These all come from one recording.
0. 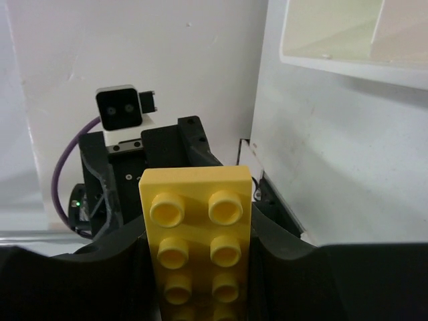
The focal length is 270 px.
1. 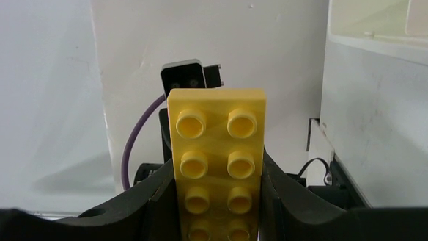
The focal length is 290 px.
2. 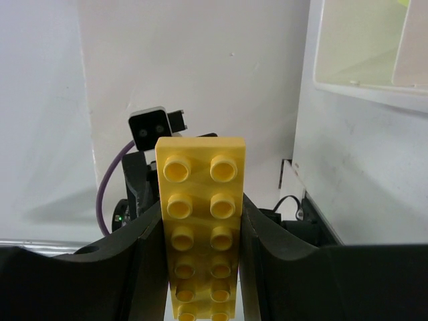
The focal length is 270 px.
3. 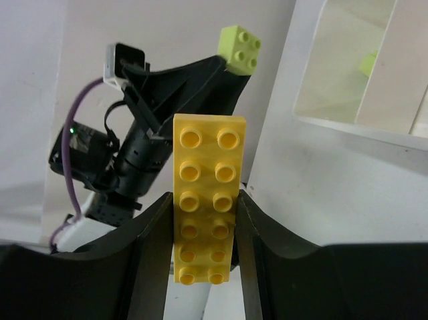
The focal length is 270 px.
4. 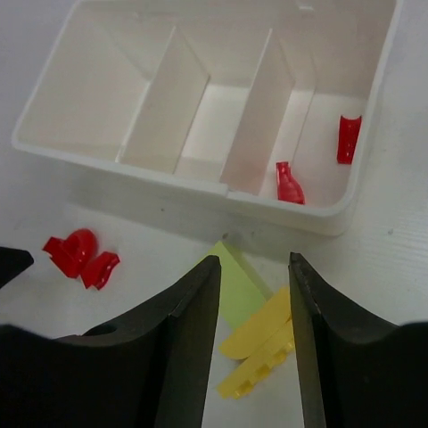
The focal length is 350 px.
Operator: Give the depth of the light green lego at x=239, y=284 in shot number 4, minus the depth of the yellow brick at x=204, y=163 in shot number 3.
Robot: 11.7 centimeters
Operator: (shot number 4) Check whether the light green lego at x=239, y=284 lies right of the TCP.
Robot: nope
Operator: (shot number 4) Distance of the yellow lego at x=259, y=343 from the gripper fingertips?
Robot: 10.0 centimeters
